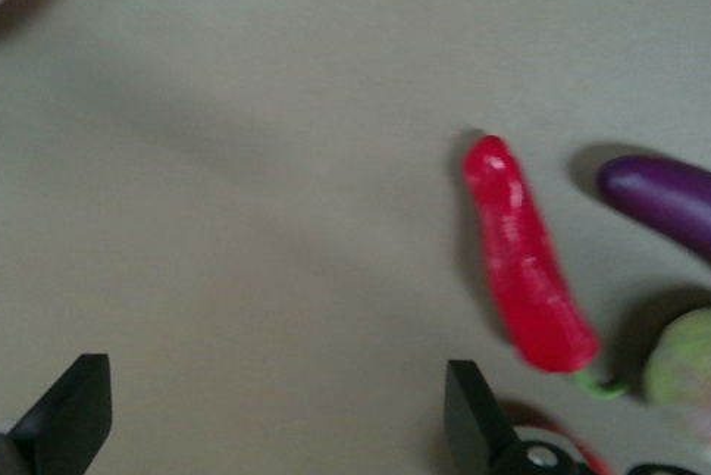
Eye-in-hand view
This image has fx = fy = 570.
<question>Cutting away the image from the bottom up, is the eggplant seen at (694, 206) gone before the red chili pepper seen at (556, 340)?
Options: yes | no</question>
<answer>no</answer>
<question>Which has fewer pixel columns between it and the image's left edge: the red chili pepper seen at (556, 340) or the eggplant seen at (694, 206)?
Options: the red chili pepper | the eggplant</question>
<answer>the red chili pepper</answer>
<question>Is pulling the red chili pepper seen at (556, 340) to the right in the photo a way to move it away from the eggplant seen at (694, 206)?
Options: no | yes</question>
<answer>no</answer>
